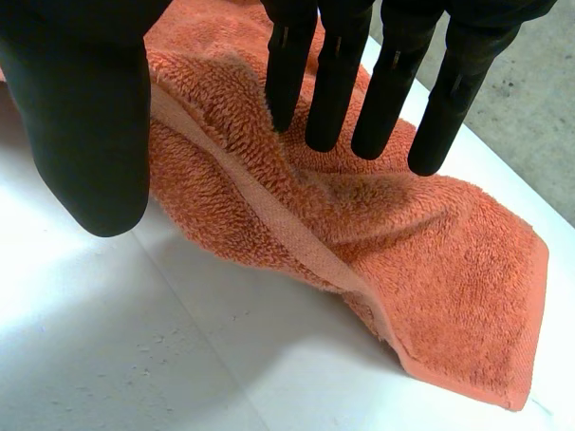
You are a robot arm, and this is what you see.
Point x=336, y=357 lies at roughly 6.9 in from the camera.
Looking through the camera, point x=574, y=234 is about 19.8 in away.
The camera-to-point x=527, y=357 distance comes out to 7.9 in.
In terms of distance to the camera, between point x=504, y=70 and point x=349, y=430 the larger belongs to point x=504, y=70.
